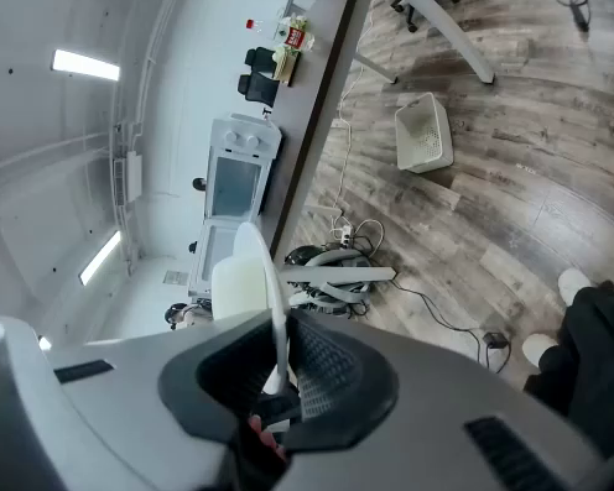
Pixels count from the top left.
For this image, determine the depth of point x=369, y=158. I'd estimate 129 centimeters.
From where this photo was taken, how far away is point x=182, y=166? 316 centimeters.
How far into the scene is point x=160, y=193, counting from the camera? 332 centimeters or so.
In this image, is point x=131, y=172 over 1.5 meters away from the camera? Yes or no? yes
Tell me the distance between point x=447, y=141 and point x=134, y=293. My estimate is 533 centimeters.
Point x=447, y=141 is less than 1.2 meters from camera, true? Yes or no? yes
